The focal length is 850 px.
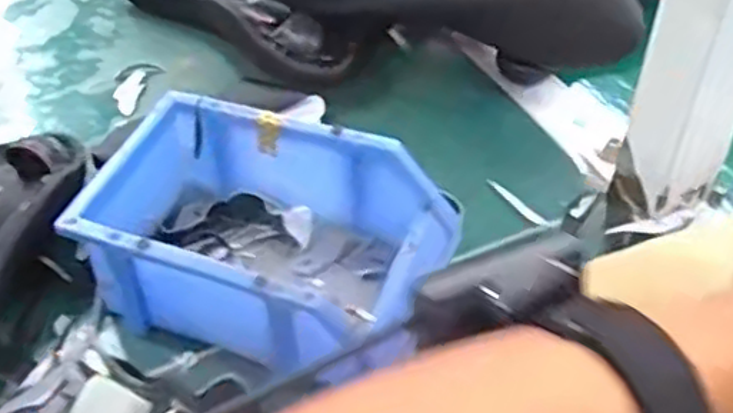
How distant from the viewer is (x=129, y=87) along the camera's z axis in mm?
616

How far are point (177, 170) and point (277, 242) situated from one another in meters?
0.082

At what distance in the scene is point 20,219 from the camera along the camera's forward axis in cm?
46.3

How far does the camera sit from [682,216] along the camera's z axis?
52.1cm

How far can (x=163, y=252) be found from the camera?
16.15 inches

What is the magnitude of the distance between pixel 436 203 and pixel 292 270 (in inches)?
3.46

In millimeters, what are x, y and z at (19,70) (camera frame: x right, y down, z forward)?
(-277, -108, 643)

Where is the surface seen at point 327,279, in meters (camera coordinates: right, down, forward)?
(-0.024, 0.040, 0.478)

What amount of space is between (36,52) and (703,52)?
48.7cm

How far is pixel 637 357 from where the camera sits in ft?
0.931

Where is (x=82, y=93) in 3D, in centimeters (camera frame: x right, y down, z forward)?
(-21.6, -8.5, 61.7)

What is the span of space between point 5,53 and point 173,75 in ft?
0.512

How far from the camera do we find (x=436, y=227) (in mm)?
466

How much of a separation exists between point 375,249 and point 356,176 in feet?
0.163

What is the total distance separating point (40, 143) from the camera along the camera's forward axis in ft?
1.705

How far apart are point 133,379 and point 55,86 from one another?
0.285 meters

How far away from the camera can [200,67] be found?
2.044 ft

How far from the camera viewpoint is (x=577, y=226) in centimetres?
51.9
